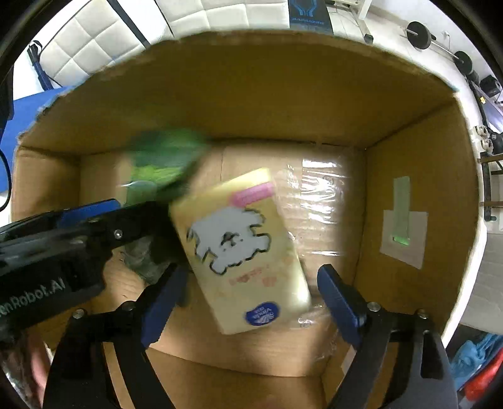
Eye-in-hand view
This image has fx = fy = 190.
<question>Estimate the yellow tissue pack's real width, not how big it looks in the image. Tell me briefly.</question>
<answer>Around 6.4 cm across.</answer>
<question>What's the distance from my viewpoint to the yellow tissue pack? Tell me briefly.</question>
<answer>I'd estimate 11.5 cm.</answer>
